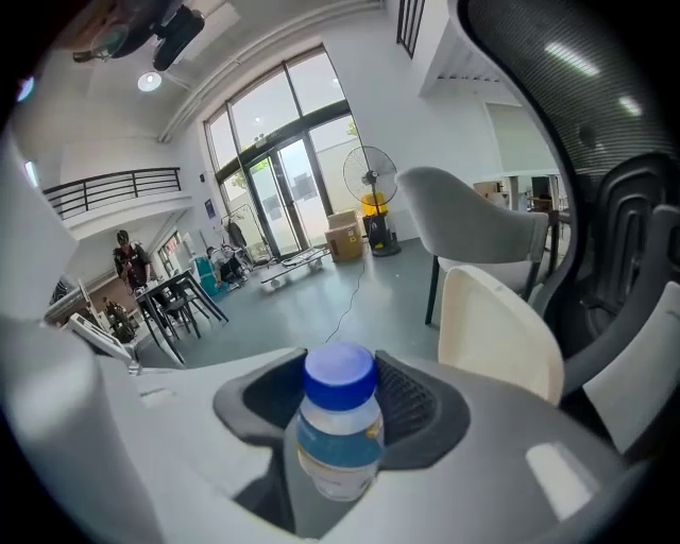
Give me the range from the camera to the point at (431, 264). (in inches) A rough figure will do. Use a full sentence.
From the lens, the point at (431, 264) is about 60 in away.
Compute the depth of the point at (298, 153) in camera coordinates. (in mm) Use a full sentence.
From where the picture was taken, the point at (298, 153) is about 2798 mm away.
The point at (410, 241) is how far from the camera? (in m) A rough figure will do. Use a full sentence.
The distance between the lens and the point at (410, 241) is 2.46 m.
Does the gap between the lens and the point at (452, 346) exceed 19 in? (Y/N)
N
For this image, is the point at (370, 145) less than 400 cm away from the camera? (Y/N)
Y
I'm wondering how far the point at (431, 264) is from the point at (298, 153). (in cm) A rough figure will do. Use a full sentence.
A string stretched from the point at (298, 153) to the point at (431, 264) would measure 321 cm.
